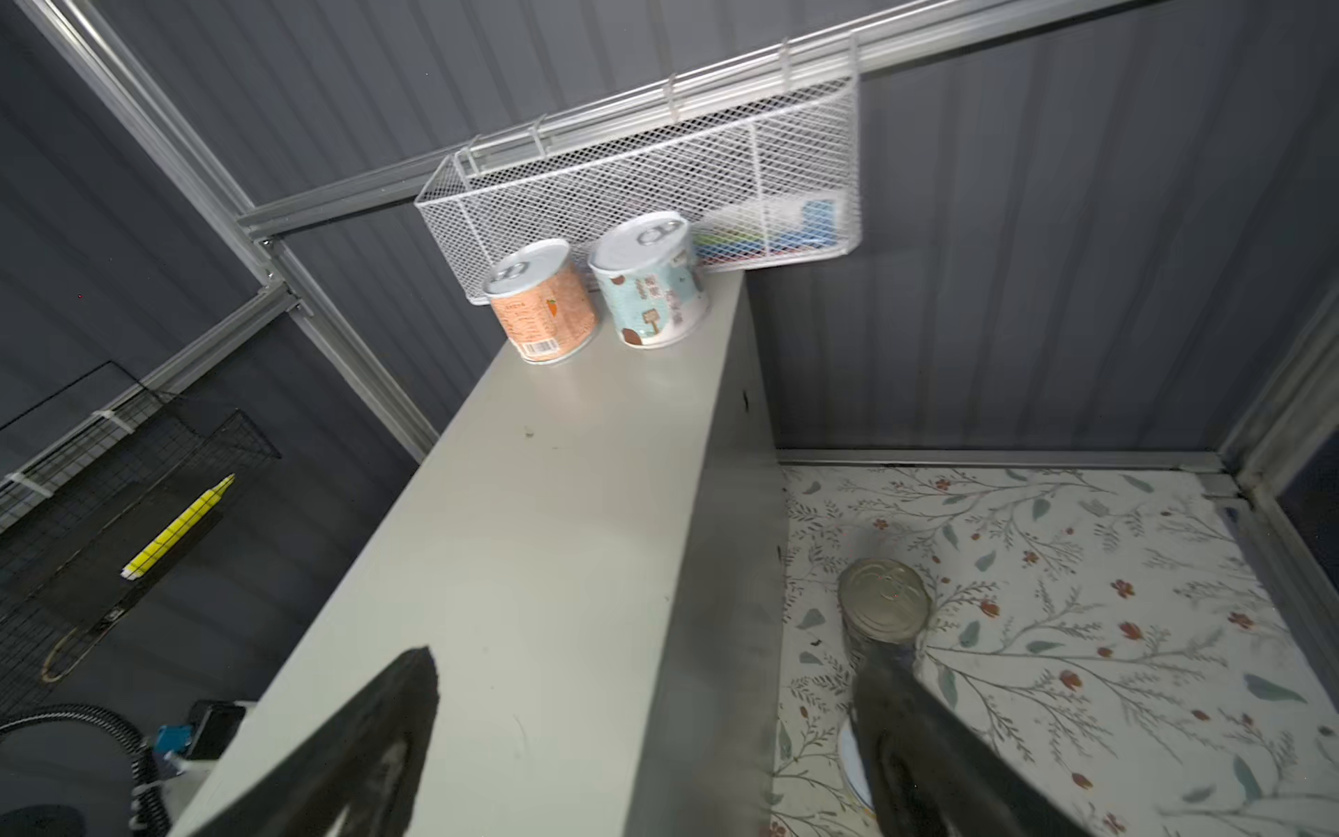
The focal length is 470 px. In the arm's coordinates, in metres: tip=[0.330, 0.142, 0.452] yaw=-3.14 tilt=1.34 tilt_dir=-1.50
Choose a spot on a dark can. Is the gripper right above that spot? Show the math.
Dark can: at (884, 600)
Where the gripper would land: (727, 802)
Error right in the image ≈ 0.121 m
Error up in the image ≈ 0.170 m
Image right, in the arm's axes = (cos(yaw), sin(yaw)) = (cos(-3.14), sin(-3.14)) = (-1.000, -0.002)
Image up, in the arm's axes = (-sin(yaw), cos(yaw)) = (0.002, -1.000)
Move = error right × image right + error up × image up = 0.121 × (-1.000, -0.002) + 0.170 × (0.002, -1.000) = (-0.121, -0.170) m
Target = tip + move = (0.330, 0.142) + (-0.121, -0.170) = (0.209, -0.028) m
Length of the move = √((-0.121)² + (-0.170)²) = 0.209 m
Lined up (within 0.02 m)? 0.209 ≥ 0.02, so no
